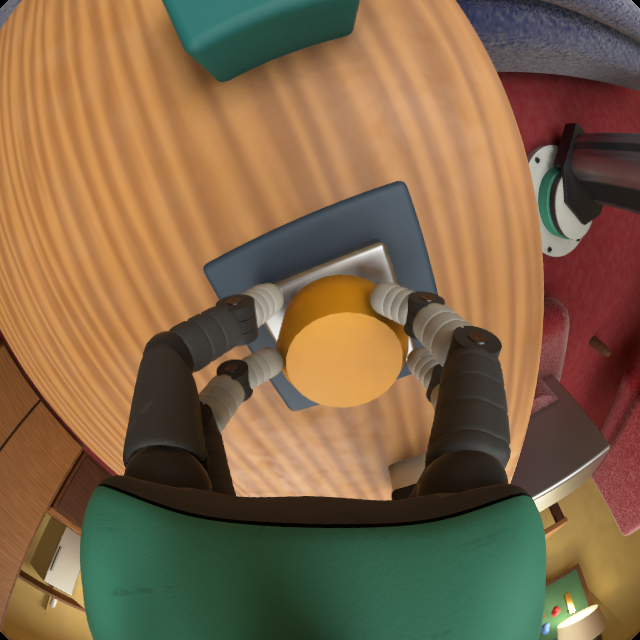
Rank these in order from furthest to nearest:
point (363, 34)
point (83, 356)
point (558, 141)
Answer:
point (558, 141), point (83, 356), point (363, 34)

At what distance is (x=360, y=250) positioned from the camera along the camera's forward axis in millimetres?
152

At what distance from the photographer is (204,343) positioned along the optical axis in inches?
3.34

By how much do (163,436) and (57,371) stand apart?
0.366 metres

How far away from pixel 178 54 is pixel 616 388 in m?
3.156

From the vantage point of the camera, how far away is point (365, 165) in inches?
5.69

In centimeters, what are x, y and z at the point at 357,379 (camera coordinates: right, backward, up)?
(2.1, -14.4, -3.3)

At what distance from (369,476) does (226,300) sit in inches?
11.50

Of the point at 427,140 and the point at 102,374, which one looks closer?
the point at 427,140

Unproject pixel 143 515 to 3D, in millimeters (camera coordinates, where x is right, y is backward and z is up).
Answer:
(-24, -25, -27)

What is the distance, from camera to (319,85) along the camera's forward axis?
12.0 cm

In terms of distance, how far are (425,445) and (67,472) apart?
2.737m

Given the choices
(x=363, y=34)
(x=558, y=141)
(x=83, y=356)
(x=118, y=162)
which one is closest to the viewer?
(x=363, y=34)

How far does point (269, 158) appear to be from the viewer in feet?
0.467

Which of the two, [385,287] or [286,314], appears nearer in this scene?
[385,287]

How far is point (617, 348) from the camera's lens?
1.100 metres

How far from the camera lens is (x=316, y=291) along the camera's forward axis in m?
0.140

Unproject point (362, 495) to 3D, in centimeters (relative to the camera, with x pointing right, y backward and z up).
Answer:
(5.9, -31.7, -24.4)

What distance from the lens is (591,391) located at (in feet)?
4.187

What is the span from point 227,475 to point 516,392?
29.2cm

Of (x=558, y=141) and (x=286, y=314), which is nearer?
(x=286, y=314)

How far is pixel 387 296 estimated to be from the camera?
0.381 ft

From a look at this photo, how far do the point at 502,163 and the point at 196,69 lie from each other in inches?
8.61
